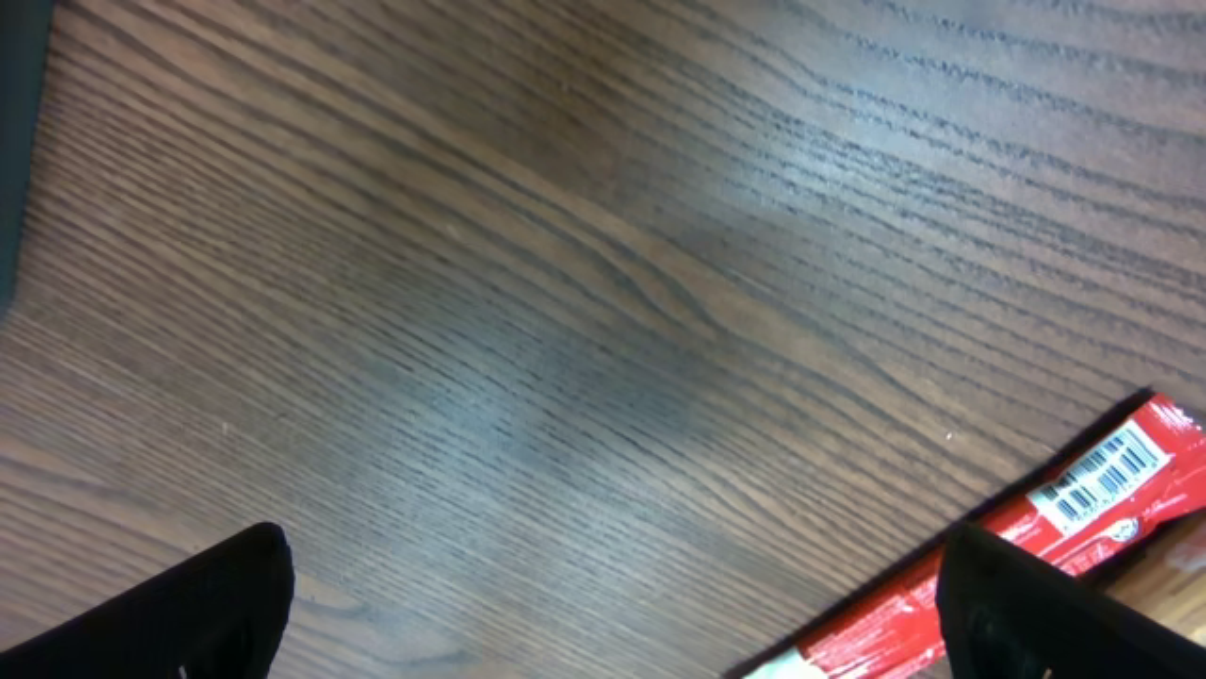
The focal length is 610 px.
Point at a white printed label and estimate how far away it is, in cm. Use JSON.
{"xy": [1124, 461], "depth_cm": 16.3}
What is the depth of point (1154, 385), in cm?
16.2
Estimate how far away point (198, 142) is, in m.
0.160
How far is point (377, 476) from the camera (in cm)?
19.3
